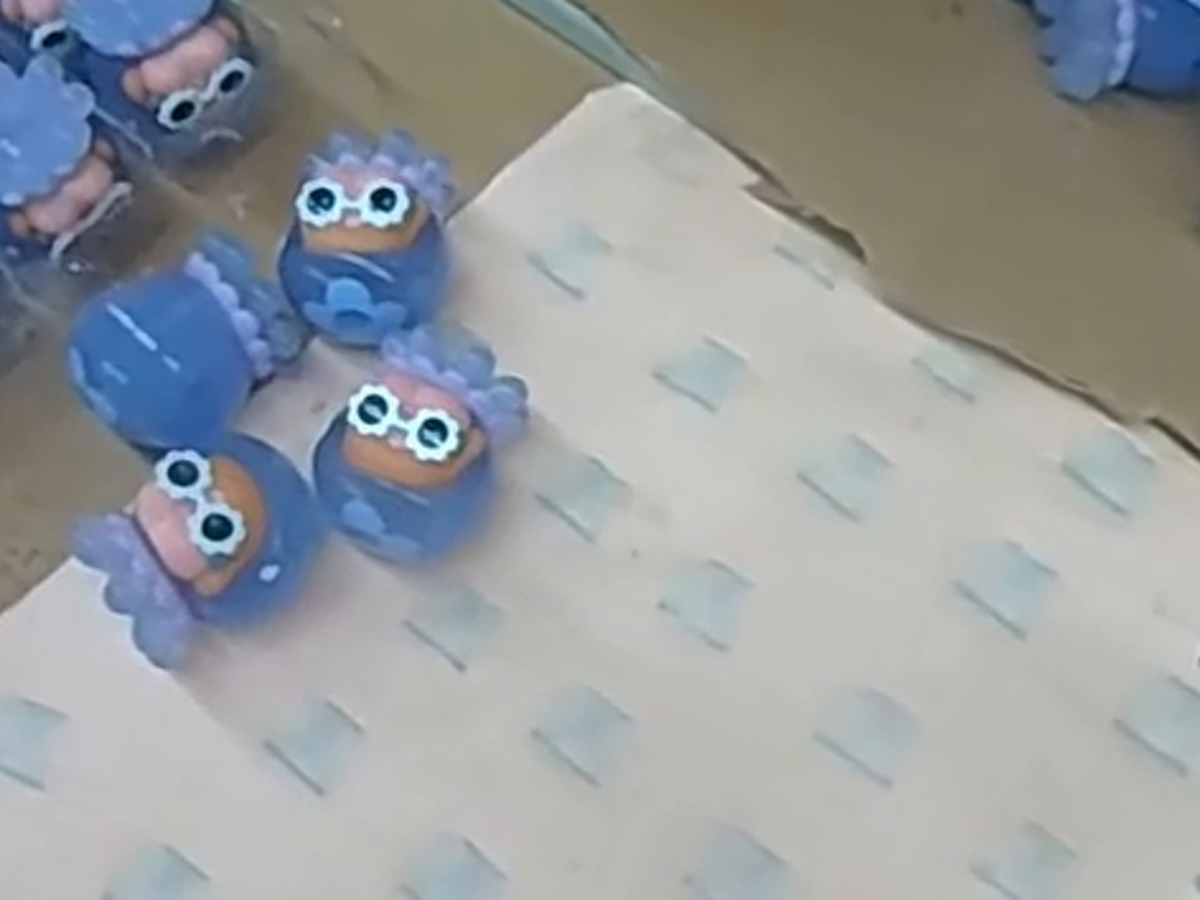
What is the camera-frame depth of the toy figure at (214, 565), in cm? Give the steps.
Opposite edges: (107, 607), (305, 478)
Actual size parallel to the image plane ≈ 5.3 cm
Size in pixels = √((305 - 107)² + (607 - 478)²) = 236 px
Focal length ≈ 1630 px
Depth = focal length × actual size / size in pixels = 1630 × 5.3 / 236 = 36.6 cm
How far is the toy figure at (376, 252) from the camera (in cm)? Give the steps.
Opposite edges: (355, 134), (355, 348)
Actual size parallel to the image plane ≈ 5.3 cm
Size in pixels = 348 - 134 = 214 px
Depth = focal length × actual size / size in pixels = 1630 × 5.3 / 214 = 40.4 cm
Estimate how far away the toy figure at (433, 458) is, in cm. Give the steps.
Opposite edges: (490, 349), (356, 546)
Actual size parallel to the image plane ≈ 5.5 cm
Size in pixels = √((490 - 356)² + (546 - 349)²) = 238 px
Depth = focal length × actual size / size in pixels = 1630 × 5.5 / 238 = 37.7 cm
